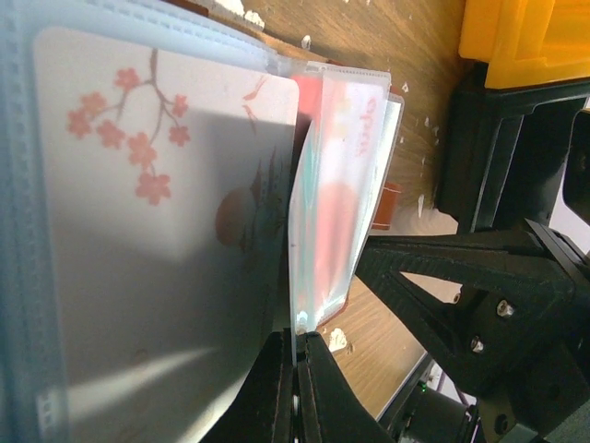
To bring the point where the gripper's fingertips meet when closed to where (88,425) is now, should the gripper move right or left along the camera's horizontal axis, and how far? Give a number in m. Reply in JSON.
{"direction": "left", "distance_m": 0.036}

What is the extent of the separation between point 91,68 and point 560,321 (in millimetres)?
161

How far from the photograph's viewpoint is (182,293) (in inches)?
2.77

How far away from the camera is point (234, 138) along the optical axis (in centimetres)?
7.1

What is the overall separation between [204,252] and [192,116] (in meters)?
0.03

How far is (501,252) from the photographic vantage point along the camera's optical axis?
151mm

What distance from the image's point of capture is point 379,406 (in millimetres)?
338

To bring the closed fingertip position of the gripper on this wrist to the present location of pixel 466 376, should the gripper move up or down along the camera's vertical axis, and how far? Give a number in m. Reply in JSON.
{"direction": "down", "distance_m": 0.030}

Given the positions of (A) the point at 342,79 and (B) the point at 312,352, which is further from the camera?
(A) the point at 342,79

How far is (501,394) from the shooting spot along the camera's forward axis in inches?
5.68

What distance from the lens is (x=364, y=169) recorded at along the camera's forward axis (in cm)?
12.8

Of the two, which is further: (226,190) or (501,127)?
(501,127)

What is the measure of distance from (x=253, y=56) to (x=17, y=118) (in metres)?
0.04

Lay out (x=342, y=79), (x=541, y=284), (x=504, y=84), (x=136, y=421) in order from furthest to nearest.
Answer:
(x=504, y=84) > (x=541, y=284) > (x=342, y=79) > (x=136, y=421)

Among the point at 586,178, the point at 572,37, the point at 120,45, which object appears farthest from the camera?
the point at 572,37

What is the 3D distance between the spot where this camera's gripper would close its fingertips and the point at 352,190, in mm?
59

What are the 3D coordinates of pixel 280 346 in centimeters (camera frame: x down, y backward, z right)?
(2.8, -8.3, -0.3)

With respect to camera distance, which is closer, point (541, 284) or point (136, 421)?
point (136, 421)

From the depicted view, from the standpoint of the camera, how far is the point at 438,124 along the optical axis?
232 millimetres

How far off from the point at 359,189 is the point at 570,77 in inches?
6.16

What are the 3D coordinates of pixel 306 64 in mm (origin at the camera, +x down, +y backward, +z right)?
(-41, -91, 3)

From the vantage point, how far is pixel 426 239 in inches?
6.42

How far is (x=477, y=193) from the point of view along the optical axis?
9.58 inches

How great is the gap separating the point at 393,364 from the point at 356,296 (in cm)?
17.5

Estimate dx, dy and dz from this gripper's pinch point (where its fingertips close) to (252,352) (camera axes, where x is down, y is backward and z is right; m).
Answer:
(0.000, -0.001, -0.012)

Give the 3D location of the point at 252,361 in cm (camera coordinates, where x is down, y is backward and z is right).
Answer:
(3.7, -9.8, -1.1)

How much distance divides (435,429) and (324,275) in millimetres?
375
